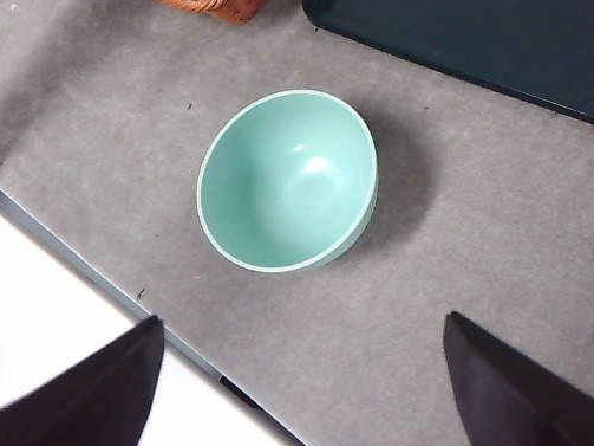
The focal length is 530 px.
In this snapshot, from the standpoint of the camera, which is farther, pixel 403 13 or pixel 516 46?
pixel 403 13

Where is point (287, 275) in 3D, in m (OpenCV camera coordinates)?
(-0.006, 0.036, 0.367)

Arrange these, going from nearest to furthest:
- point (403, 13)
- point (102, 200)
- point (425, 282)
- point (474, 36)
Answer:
point (425, 282)
point (474, 36)
point (403, 13)
point (102, 200)

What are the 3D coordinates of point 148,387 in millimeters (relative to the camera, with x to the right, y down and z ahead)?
(-31, 34, 113)

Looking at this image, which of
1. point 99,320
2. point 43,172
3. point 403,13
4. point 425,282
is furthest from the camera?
point 43,172

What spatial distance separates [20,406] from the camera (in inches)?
3.35

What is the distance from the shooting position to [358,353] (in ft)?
1.089

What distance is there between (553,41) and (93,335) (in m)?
0.384

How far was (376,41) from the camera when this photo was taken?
38.4 cm

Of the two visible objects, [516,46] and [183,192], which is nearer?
[516,46]

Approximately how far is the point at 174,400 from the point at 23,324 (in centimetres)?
16.1

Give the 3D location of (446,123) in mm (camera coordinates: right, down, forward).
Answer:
(101, -67, 355)

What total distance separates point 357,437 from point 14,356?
0.285 m

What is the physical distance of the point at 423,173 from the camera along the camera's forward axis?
0.351 metres

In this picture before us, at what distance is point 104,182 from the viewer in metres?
0.456

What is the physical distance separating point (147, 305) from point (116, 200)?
99 mm

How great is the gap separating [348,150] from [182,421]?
21.2 cm

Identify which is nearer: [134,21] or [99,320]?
[99,320]

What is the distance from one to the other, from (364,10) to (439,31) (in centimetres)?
6.5

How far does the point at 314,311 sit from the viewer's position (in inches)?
13.82

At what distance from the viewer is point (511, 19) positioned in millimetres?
354

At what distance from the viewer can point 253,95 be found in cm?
42.6

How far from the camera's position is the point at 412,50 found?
0.375m
